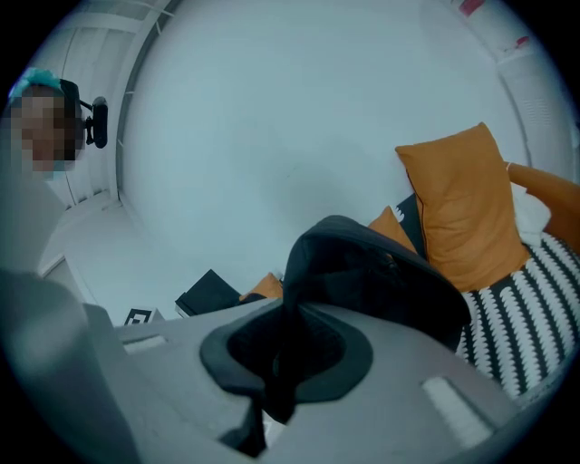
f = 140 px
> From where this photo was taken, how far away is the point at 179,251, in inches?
44.9 in
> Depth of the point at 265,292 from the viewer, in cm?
75.6 cm
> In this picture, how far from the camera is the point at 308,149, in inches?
18.7 in
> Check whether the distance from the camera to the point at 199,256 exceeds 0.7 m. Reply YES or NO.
YES
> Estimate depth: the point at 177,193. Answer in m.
0.787 m
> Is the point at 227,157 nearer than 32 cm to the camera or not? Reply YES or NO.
NO
